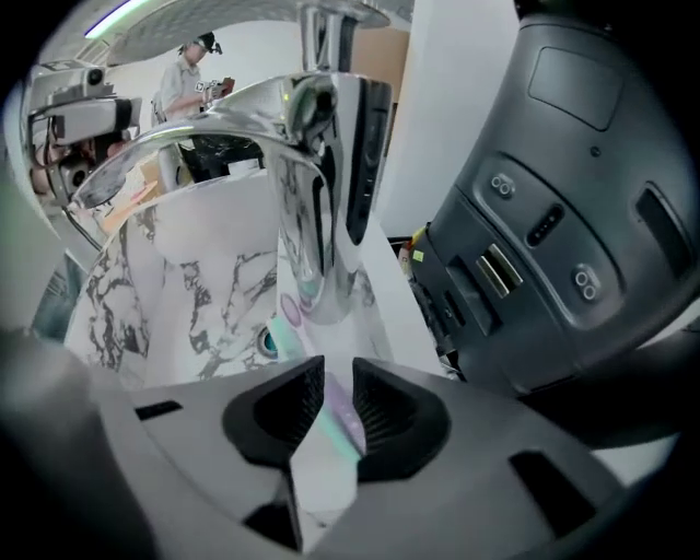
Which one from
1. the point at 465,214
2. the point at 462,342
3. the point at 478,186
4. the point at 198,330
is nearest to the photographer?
the point at 198,330

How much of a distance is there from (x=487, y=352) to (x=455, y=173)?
0.593m

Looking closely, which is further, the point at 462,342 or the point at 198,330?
the point at 462,342

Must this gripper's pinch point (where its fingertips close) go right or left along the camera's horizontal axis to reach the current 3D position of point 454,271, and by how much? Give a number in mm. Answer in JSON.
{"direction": "right", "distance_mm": 308}

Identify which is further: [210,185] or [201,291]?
[201,291]

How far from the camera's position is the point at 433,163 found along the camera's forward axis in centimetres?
44.2

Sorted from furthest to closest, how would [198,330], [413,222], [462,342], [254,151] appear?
[413,222], [254,151], [462,342], [198,330]

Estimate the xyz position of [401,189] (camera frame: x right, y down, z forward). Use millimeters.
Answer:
(214, -317, 523)

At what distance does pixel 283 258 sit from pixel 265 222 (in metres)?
0.154

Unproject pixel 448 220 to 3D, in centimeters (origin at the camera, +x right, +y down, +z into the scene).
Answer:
(28.9, -15.9, 38.4)

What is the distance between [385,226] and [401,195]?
0.501ft

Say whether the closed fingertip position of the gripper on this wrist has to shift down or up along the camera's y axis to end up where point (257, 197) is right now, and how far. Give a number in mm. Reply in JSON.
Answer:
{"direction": "up", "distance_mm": 187}

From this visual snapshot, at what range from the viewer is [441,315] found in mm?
440

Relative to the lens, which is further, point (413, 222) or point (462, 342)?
point (413, 222)

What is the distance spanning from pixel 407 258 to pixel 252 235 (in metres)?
0.556

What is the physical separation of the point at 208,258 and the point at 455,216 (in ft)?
1.974

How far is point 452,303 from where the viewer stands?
400 mm

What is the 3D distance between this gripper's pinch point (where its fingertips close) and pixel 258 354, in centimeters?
19.0

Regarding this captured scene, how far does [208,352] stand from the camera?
0.718ft

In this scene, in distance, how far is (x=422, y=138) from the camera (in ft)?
1.222

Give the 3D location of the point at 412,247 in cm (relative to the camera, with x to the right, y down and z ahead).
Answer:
(26.8, -11.9, 58.5)

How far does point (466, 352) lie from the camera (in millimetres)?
358

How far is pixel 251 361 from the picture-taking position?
226 mm

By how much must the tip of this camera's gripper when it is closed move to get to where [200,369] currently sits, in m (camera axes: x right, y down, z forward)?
(-0.225, 0.095, 0.096)

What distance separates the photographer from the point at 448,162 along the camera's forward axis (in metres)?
0.437

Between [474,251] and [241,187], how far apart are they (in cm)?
47.5

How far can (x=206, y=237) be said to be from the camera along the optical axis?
26.9cm
